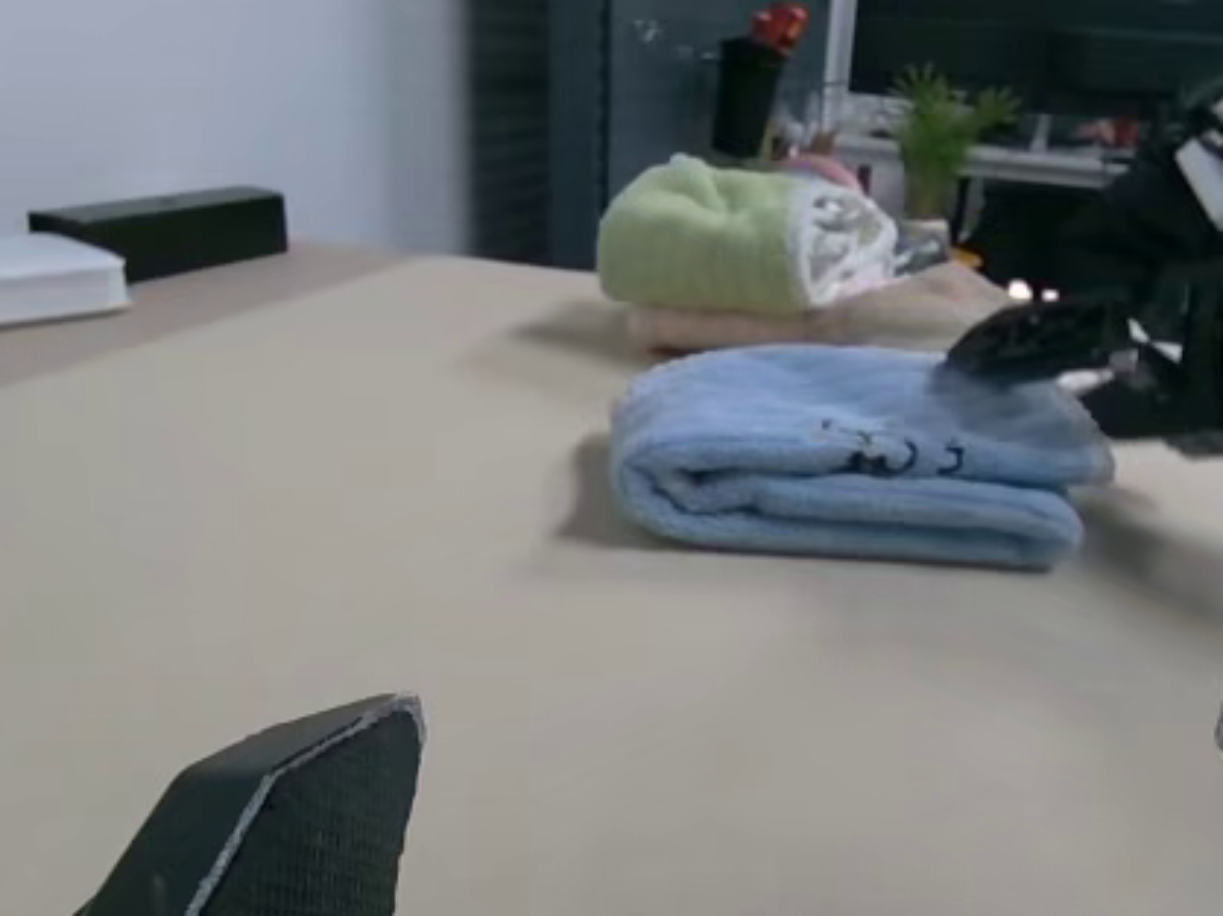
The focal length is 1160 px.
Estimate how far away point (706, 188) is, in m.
0.615
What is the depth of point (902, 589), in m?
0.358
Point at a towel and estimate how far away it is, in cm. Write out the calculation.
Position in the image: (806, 452)
Endpoints: (612, 437), (1111, 469)
Size in pixels = sqrt((1111 - 612)^2 + (469 - 437)^2) = 500 px
Real size ≈ 17.1 cm
Depth = focal length * real size / size in pixels = 1160 * 17.1 / 500 = 39.7 cm
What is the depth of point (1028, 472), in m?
0.388
